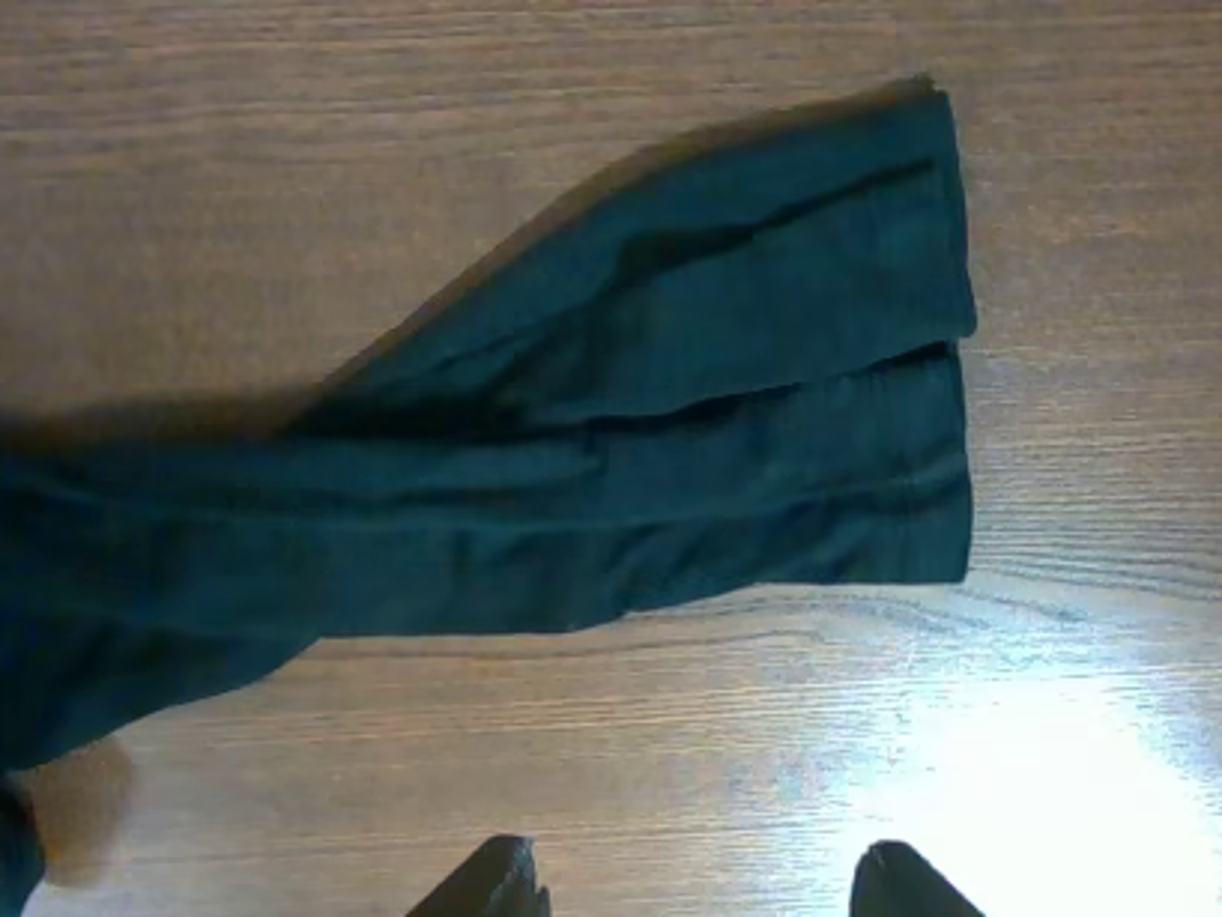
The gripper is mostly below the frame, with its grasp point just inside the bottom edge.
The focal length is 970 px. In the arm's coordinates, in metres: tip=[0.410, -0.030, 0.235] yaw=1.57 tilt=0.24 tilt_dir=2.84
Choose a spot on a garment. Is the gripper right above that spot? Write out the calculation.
Garment: at (655, 434)
Going straight down, the gripper lands at: (649, 502)
Offset right in the image ≈ 0.002 m
Offset up in the image ≈ 0.022 m
Image right, in the arm's axes = (cos(yaw), sin(yaw)) = (cos(1.57), sin(1.57)) = (0.001, 1.000)
Image up, in the arm's axes = (-sin(yaw), cos(yaw)) = (-1.000, 0.001)
Move = offset right × image right + offset up × image up = 0.002 × (0.001, 1.000) + 0.022 × (-1.000, 0.001) = (-0.022, 0.002) m
New position = tip + move = (0.410, -0.030) + (-0.022, 0.002) = (0.388, -0.028) m
Distance to move = √((-0.022)² + 0.002²) = 0.022 m
Lined up (within 0.02 m)? 0.022 ≥ 0.02, so no
